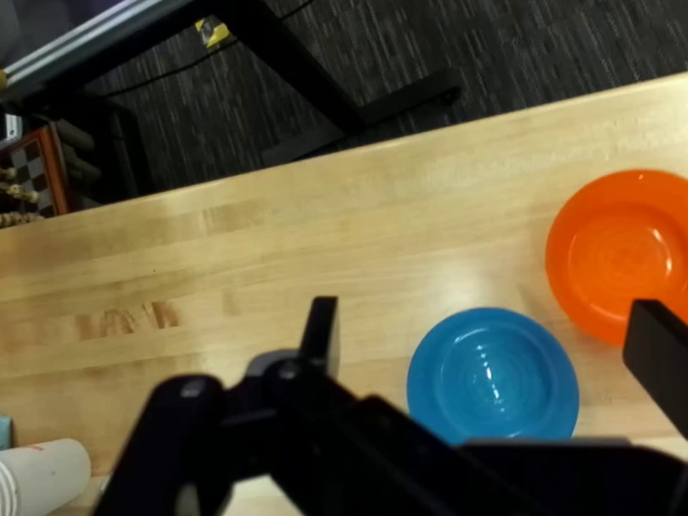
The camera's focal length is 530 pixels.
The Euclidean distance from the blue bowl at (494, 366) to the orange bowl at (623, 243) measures 135 mm.
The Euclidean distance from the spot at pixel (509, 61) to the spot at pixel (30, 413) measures 1353 mm.
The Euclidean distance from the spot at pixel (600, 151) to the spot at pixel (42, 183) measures 1350 mm.
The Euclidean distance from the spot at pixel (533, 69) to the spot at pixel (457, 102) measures 220 mm.
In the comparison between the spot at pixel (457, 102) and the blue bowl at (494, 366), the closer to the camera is the blue bowl at (494, 366).
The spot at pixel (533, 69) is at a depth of 1403 mm.
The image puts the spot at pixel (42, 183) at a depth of 1360 mm.
